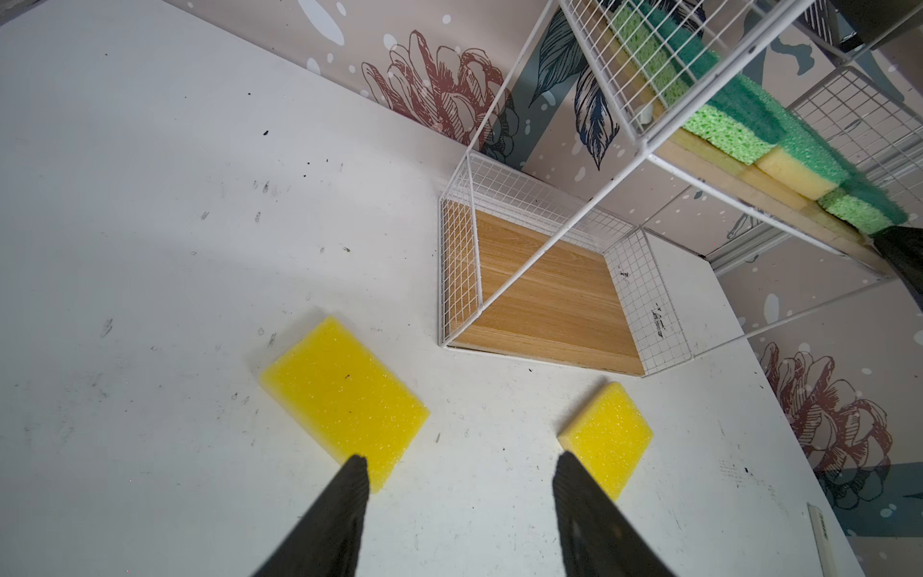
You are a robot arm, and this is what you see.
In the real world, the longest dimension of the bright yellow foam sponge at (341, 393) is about 113 mm.
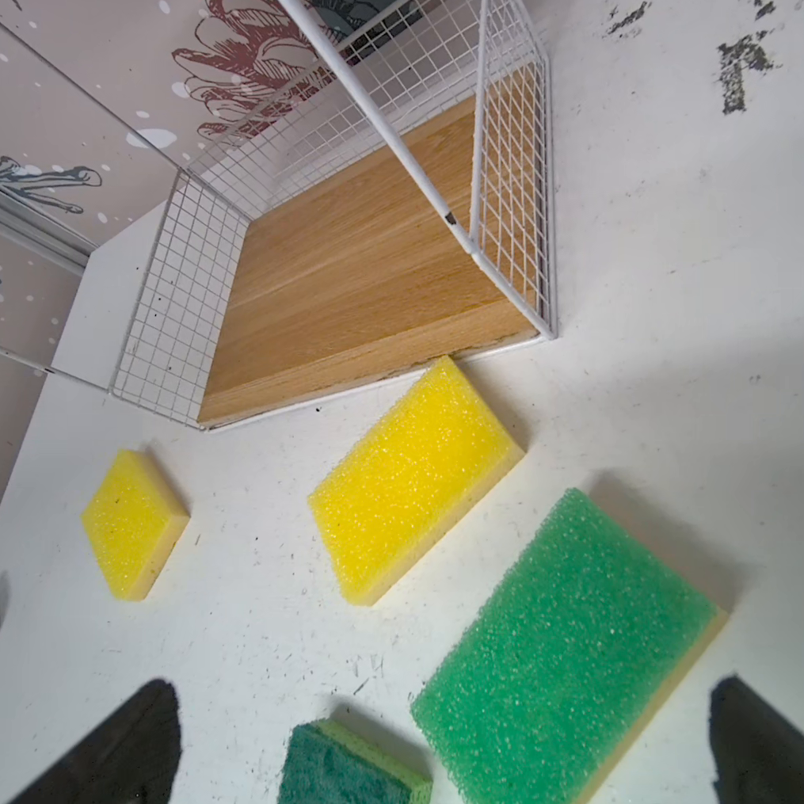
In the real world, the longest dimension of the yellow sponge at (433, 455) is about 113 mm.
